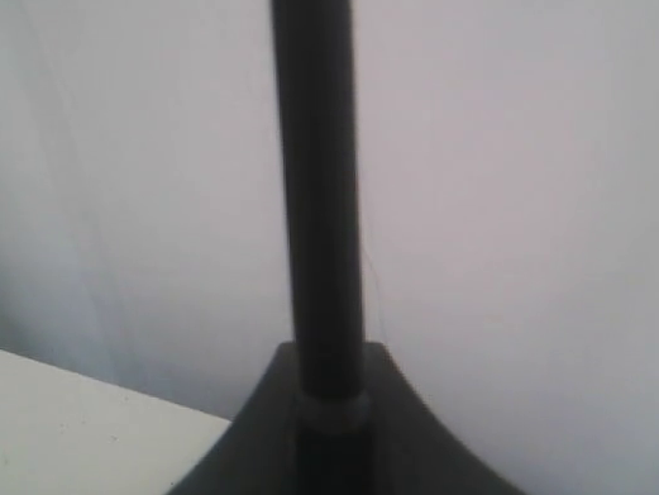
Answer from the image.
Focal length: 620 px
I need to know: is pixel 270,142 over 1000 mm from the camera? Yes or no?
no

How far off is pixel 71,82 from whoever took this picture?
558 mm

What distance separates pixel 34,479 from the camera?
454 mm

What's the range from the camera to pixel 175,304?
619 mm

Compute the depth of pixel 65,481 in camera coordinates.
448 mm

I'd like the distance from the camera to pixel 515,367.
441 mm

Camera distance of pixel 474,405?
474 mm

